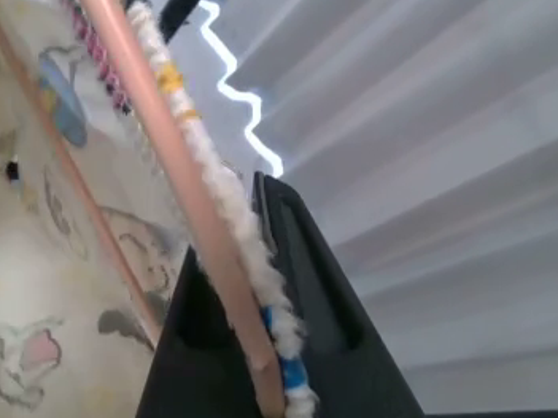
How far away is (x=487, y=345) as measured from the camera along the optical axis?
1.163 metres

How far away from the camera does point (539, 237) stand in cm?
104.4

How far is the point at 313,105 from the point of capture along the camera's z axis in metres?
1.380

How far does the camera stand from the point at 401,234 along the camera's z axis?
127.4cm

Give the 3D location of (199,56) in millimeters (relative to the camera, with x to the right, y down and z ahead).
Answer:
(-247, -469, 1543)

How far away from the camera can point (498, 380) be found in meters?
1.158

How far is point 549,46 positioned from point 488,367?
0.662m

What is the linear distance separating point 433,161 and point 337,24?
1.333 ft

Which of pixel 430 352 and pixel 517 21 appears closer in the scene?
pixel 517 21

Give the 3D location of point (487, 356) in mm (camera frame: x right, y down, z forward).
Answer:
(441, 319, 1167)

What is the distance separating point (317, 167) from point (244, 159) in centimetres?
23.0

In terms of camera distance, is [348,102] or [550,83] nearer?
[550,83]

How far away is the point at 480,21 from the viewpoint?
40.89 inches

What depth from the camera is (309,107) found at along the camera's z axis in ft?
4.575

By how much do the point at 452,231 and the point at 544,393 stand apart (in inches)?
14.26

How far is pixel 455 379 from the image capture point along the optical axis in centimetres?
123.3

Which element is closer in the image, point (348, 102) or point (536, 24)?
point (536, 24)

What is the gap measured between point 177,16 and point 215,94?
0.670 meters

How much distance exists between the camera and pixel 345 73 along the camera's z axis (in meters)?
1.292

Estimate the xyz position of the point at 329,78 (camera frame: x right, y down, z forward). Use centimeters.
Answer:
(12.4, -33.2, 132.8)

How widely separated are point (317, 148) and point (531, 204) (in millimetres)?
543
